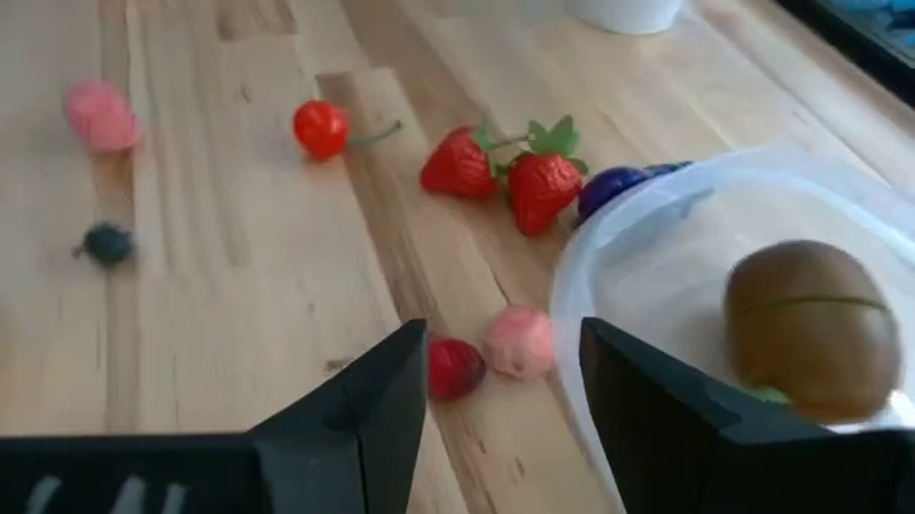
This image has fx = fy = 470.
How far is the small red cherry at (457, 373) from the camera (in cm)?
15.7
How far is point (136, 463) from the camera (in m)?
0.04
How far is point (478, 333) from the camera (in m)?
0.18
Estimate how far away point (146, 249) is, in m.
0.18
